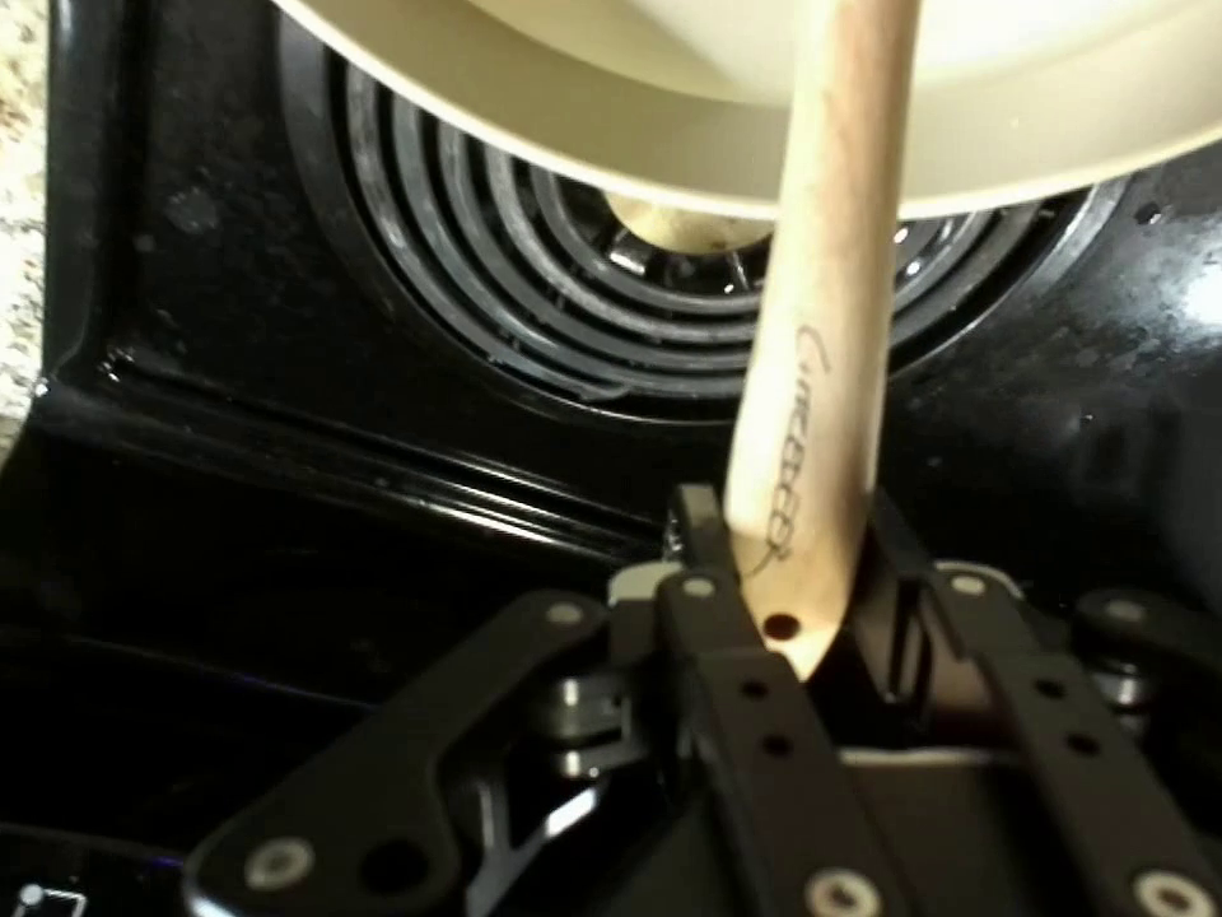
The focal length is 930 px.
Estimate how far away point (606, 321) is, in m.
0.293
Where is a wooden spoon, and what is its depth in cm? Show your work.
Pixel: (800, 482)
Opposite edges: (758, 322), (886, 343)
Size in the image = sqrt((886 - 758)^2 + (343 - 322)^2) = 130 px
True size: about 2.1 cm
Depth = focal length * true size / size in the image = 930 * 2.1 / 130 = 15.0 cm
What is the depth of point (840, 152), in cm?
14.8
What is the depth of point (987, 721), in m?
0.100
